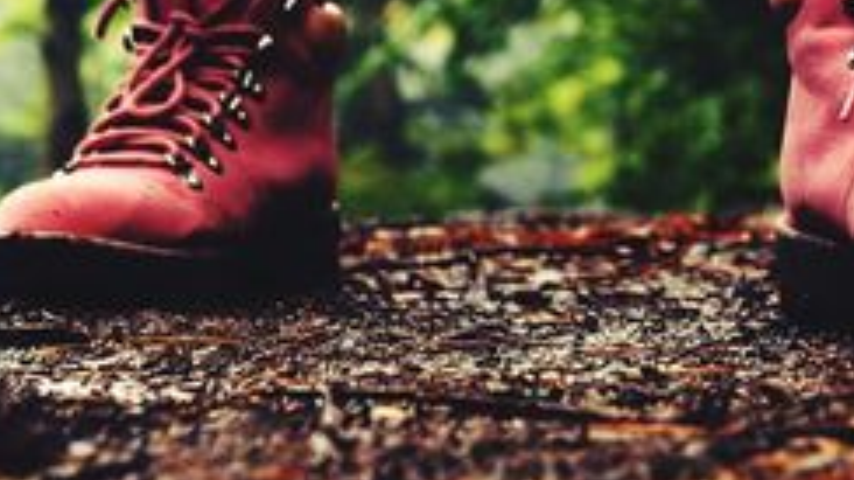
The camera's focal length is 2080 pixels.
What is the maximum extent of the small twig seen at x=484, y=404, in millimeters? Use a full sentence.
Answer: Based on the photo, the length of the small twig seen at x=484, y=404 is estimated at 107 mm.
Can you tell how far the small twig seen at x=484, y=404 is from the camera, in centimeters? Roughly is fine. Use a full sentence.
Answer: The distance between the lens and the small twig seen at x=484, y=404 is 60 cm.
